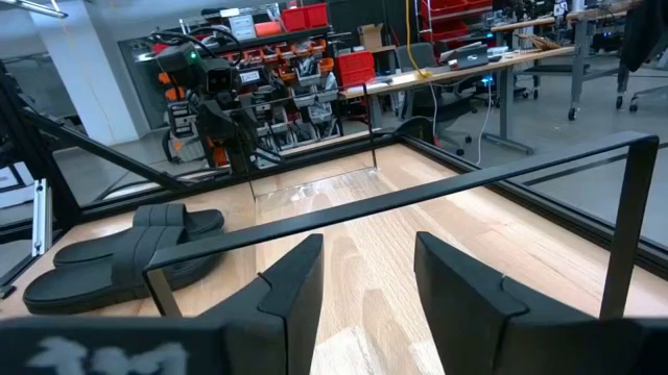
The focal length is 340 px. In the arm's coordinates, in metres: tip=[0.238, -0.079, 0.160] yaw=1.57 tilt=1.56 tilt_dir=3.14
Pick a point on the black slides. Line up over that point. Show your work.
Black slides: pixel (126, 255)
Where the gripper would land: below the picture
Error right in the picture: about -0.278 m
Error up in the picture: about 0.243 m
Picture right, in the arm's axes = (cos(yaw), sin(yaw)) = (cos(1.57), sin(1.57)) = (0.001, 1.000)
Picture up, in the arm's axes = (-sin(yaw), cos(yaw)) = (-1.000, 0.001)
Move = error right * picture right + error up * picture up = -0.278 * (0.001, 1.000) + 0.243 * (-1.000, 0.001) = (-0.243, -0.278) m
Target = tip + move = (0.238, -0.079) + (-0.243, -0.278) = (-0.005, -0.357) m
Length of the move = sqrt((-0.243)^2 + (-0.278)^2) = 0.369 m
Lined up before moving (within 0.02 m)? 0.369 >= 0.02, so no
